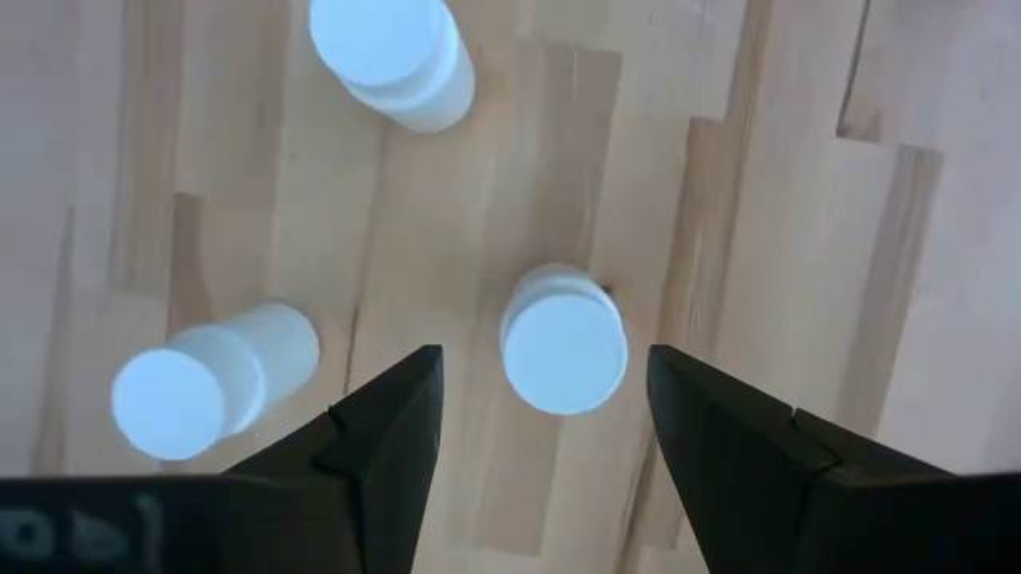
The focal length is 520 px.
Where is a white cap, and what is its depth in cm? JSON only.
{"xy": [168, 393], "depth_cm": 15.6}
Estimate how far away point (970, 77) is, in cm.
19.8
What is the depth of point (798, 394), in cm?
21.8
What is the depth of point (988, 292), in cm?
20.8
